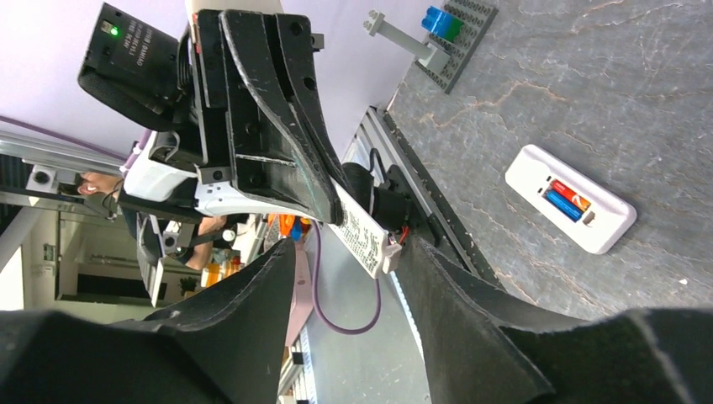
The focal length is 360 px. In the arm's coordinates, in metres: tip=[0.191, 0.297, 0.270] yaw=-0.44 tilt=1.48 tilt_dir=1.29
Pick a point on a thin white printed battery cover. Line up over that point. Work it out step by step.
Thin white printed battery cover: at (360, 231)
Where the gripper would land: (365, 247)
Gap right in the picture ≈ -0.002 m
Gap up in the picture ≈ 0.008 m
Picture right, in the arm's axes = (cos(yaw), sin(yaw)) = (cos(-0.44), sin(-0.44)) = (0.905, -0.426)
Picture up, in the arm's axes = (-sin(yaw), cos(yaw)) = (0.426, 0.905)
Move = gap right × picture right + gap up × picture up = -0.002 × (0.905, -0.426) + 0.008 × (0.426, 0.905) = (0.002, 0.008) m
Goal = tip + move = (0.191, 0.297) + (0.002, 0.008) = (0.193, 0.305) m
Length of the move = √(0.002² + 0.008²) = 0.008 m
Lined up already (within 0.02 m)? 0.008 < 0.02, so yes
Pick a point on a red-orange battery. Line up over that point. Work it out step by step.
Red-orange battery: at (580, 202)
Where the gripper would land: (365, 247)
Gap right in the picture ≈ -0.021 m, after correcting for the viewing angle (in raw pixels, the point is right of the landing spot)
Gap up in the picture ≈ 0.095 m
Picture right, in the arm's axes = (cos(yaw), sin(yaw)) = (cos(-0.44), sin(-0.44)) = (0.905, -0.426)
Picture up, in the arm's axes = (-sin(yaw), cos(yaw)) = (0.426, 0.905)
Move = gap right × picture right + gap up × picture up = -0.021 × (0.905, -0.426) + 0.095 × (0.426, 0.905) = (0.021, 0.095) m
Goal = tip + move = (0.191, 0.297) + (0.021, 0.095) = (0.212, 0.392) m
Length of the move = √(0.021² + 0.095²) = 0.097 m
Lined up already (within 0.02 m)? 0.097 ≥ 0.02, so no
